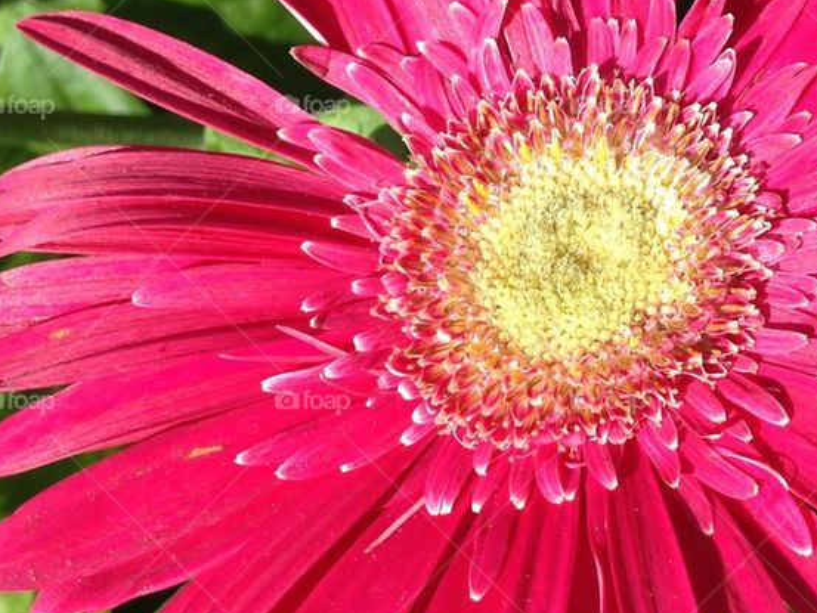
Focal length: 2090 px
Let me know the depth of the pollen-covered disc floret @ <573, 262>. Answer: 17.0cm.
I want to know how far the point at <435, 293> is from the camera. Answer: 16.6cm.
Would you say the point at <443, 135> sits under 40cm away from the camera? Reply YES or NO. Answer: YES.
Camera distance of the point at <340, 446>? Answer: 15.1cm.
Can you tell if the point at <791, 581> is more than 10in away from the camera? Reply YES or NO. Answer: NO.
